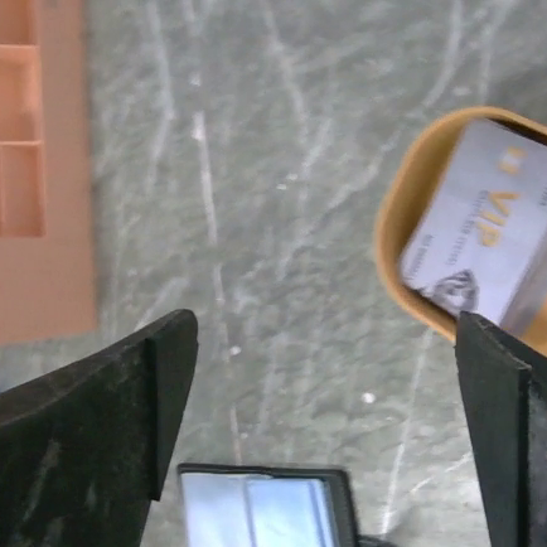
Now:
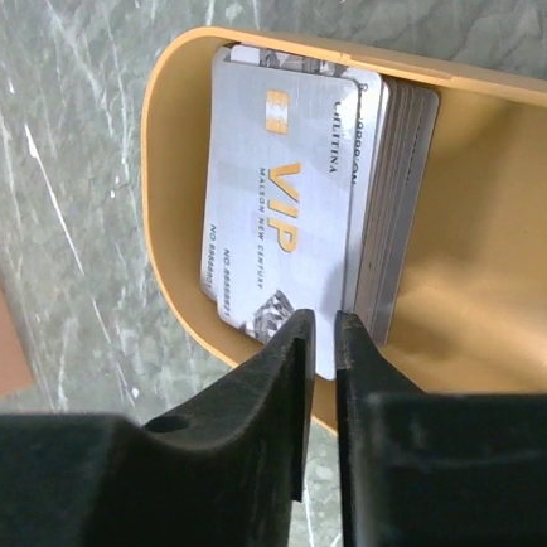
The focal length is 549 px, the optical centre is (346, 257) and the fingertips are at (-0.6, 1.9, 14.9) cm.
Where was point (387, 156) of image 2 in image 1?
out of view
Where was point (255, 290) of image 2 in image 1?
[443, 266]
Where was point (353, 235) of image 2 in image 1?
[541, 245]
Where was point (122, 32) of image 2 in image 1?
[346, 74]
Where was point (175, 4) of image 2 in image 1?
[409, 72]
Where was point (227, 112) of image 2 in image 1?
[469, 152]
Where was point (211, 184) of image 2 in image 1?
[436, 193]
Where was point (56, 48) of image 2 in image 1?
[266, 66]
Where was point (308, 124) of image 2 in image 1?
[534, 172]
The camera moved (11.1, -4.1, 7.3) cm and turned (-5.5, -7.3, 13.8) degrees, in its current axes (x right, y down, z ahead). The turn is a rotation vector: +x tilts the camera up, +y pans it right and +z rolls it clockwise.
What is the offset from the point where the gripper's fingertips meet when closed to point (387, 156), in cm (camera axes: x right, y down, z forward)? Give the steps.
In image 1: out of view, so can't triangulate
Depth by eye ~ 13.8 cm
Right of the camera = (x - centre x) * depth / focal length = (387 - 346) * 13.8 / 549 = 1.0 cm
Down from the camera = (y - centre y) * depth / focal length = (156 - 257) * 13.8 / 549 = -2.5 cm
Offset = (right, down, depth) - fingertips = (1.0, -2.5, 13.8) - (-0.6, 1.9, 14.9) = (1.6, -4.4, -1.1) cm
Would closing now pinch that exact spot? no
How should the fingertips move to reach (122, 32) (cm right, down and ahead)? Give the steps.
In image 1: (346, 74)
Lens distortion: small
With the camera's turn undone = (346, 74) rotated by (5.5, 7.3, -13.8) degrees = (365, 10)
Shift in x = 365 - 122 = 243 px
Pixels from centre = 365 - 346 = 19 px
Depth = (focal length * move right - pixels from centre * move ahead) / shift = (549 * 11.1 - 19 * 7.3) / 243 = (6093.9 - 138.7) / 243 = 5955.2 / 243 = 24.5 cm
Right of the camera = (x - centre x) * depth / focal length = (122 - 346) * 24.5 / 549 = -10.0 cm
Down from the camera = (y - centre y) * depth / focal length = (32 - 257) * 24.5 / 549 = -10.0 cm
Offset = (right, down, depth) - fingertips = (-10.0, -10.0, 24.5) - (-0.6, 1.9, 14.9) = (-9.4, -11.9, 9.6) cm
Would closing now pinch that exact spot? no
